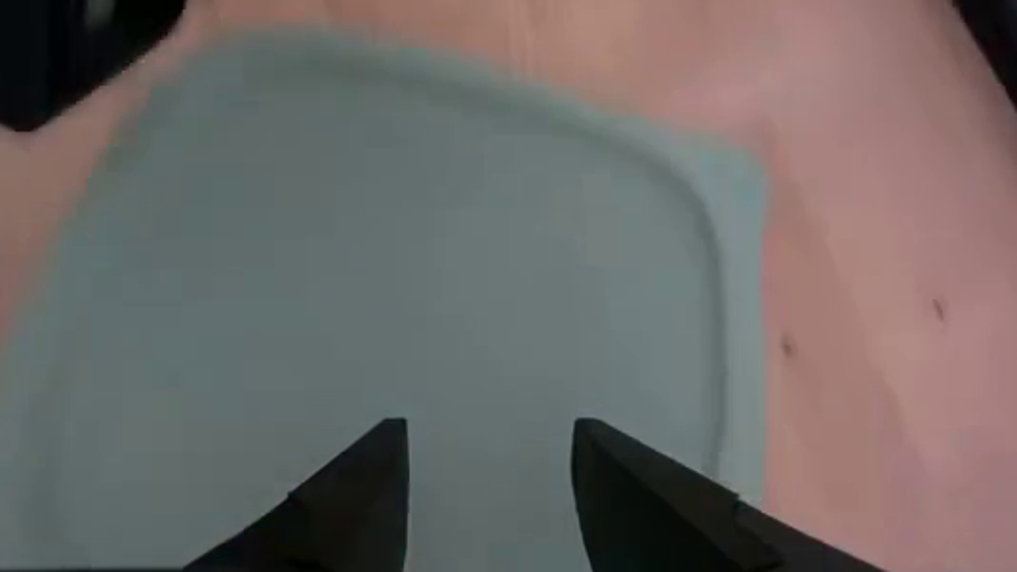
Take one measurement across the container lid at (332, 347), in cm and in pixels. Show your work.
True size ≈ 24.8 cm
Endpoints: (42, 280), (762, 447)
Size in the image = sqrt((762 - 42)^2 + (447 - 280)^2) = 739 px
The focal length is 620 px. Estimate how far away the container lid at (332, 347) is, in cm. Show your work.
Distance from the camera = focal length * true size / size in the image = 620 * 24.8 / 739 = 20.8 cm
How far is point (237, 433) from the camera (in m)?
0.191
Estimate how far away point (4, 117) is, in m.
0.092
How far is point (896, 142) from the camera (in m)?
0.266
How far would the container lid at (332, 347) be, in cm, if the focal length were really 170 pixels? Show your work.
Distance from the camera = focal length * true size / size in the image = 170 * 24.8 / 739 = 5.7 cm
